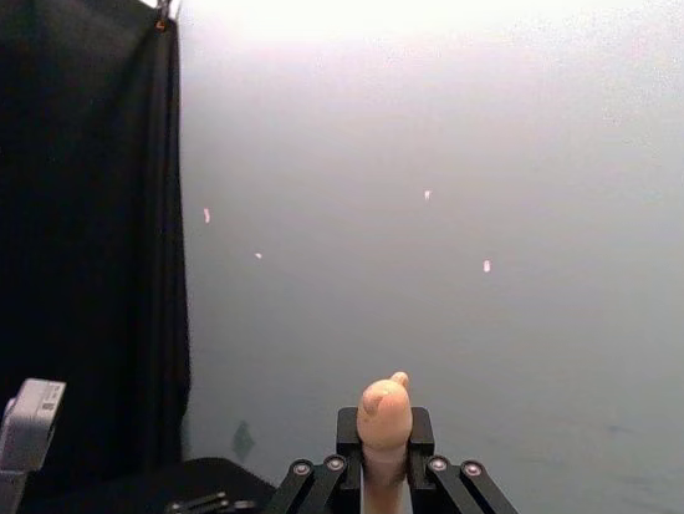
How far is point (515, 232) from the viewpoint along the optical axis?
0.491m

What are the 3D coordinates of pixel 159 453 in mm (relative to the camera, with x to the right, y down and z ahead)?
(-365, 395, 983)

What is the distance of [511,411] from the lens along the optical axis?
48.8cm

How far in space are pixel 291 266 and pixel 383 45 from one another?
0.343m

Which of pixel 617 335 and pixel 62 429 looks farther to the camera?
pixel 62 429

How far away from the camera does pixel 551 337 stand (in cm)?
45.9

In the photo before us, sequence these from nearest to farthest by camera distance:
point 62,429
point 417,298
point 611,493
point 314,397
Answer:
point 611,493
point 417,298
point 314,397
point 62,429

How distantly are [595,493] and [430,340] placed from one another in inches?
8.66

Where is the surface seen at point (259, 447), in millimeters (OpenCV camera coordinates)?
(-139, 322, 824)

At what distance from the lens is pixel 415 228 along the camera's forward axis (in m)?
0.586

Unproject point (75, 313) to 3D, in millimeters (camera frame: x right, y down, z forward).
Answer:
(-500, 106, 931)

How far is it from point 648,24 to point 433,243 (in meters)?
0.287

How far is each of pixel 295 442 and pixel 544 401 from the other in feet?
1.369

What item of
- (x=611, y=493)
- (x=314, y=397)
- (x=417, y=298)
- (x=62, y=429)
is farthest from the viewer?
(x=62, y=429)

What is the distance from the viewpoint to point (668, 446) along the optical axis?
1.264 ft

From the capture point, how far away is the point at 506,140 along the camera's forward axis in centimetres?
50.1

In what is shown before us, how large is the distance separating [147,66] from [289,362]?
69.1 cm

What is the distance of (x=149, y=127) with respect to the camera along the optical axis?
102.2 cm

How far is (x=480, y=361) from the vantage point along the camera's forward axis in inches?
20.32

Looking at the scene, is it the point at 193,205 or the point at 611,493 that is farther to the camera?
the point at 193,205

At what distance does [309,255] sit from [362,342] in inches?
6.42

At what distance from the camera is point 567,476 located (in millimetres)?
444

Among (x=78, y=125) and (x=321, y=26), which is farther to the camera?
(x=78, y=125)
